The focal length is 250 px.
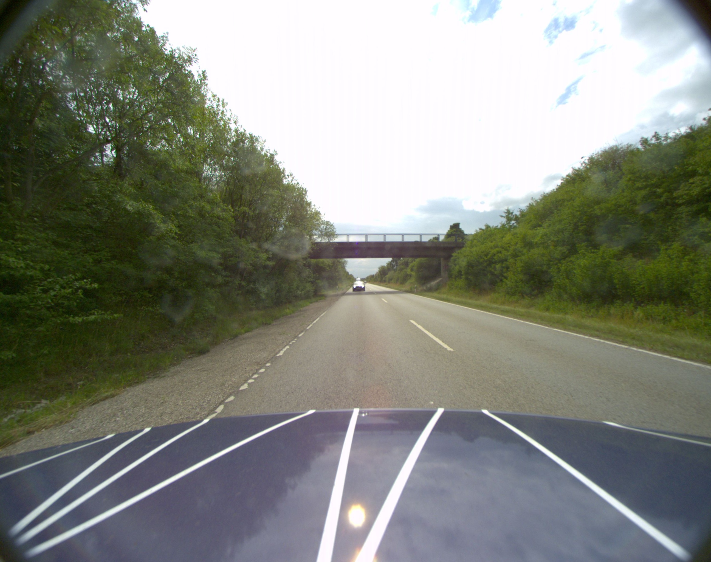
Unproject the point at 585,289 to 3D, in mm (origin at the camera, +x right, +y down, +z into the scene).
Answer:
(9774, 229, 10689)

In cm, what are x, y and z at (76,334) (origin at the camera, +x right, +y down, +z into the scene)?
(-605, 110, 540)

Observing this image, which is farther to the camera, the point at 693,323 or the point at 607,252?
the point at 607,252

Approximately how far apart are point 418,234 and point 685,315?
86.7 feet

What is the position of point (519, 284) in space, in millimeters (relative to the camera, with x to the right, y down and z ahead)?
(10184, 62, 15600)

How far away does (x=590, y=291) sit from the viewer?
10.5 metres

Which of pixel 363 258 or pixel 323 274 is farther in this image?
pixel 323 274

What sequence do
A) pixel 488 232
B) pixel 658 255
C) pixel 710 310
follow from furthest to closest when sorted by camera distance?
pixel 488 232 > pixel 658 255 > pixel 710 310

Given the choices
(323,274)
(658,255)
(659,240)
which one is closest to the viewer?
(658,255)

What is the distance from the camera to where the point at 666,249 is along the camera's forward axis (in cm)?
1037

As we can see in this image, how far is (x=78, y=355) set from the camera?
5.15 meters

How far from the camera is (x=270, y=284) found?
636 inches

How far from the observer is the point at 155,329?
7.36 metres

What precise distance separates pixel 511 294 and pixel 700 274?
797 centimetres

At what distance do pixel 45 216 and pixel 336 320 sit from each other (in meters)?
9.03

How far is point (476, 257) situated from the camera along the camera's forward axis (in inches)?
827

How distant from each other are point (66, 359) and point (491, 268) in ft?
72.9

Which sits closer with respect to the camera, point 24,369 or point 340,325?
point 24,369

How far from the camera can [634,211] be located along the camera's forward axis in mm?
11765

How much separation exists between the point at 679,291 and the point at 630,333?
268 cm

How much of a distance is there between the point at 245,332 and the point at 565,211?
2032 cm

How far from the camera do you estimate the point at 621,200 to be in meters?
12.7

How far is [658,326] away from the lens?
773 cm
